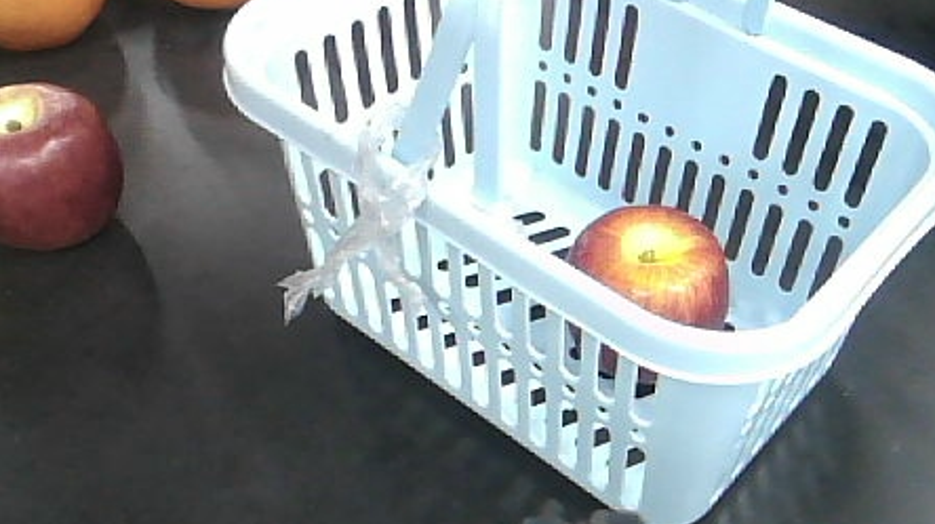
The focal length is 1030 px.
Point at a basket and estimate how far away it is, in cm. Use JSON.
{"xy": [578, 74], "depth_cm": 51.7}
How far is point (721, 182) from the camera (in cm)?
51.1
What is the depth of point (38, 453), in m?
0.450
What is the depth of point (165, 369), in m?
0.484
